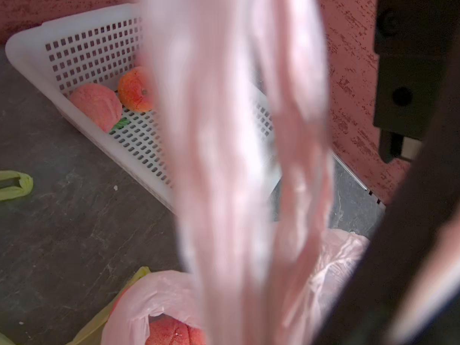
What's the sideways correction so the jaws line up with the white basket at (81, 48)?
[A] 257mm left [B] 257mm right
Answer: [A] 257mm left
How far is it, along the gripper's heading, from the fingertips to the white basket?
[A] 344mm [B] 201mm
Answer: [A] 344mm
